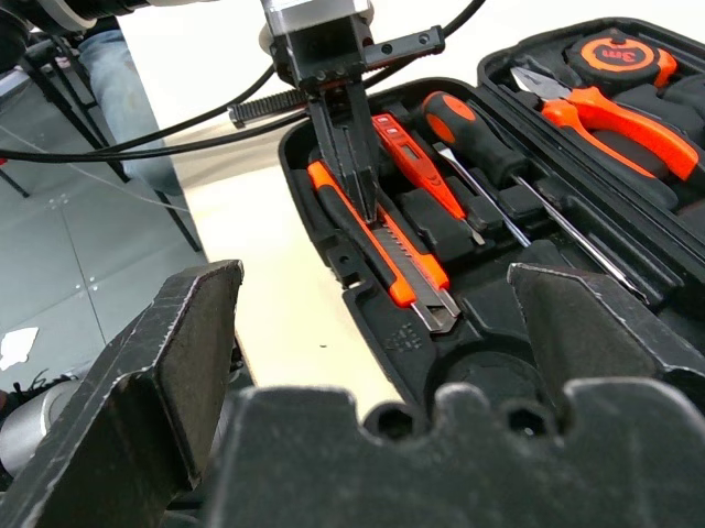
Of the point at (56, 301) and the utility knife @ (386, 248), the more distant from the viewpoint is the point at (56, 301).
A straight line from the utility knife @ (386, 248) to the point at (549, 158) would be 10.8cm long.
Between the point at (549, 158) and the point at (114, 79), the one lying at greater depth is the point at (114, 79).
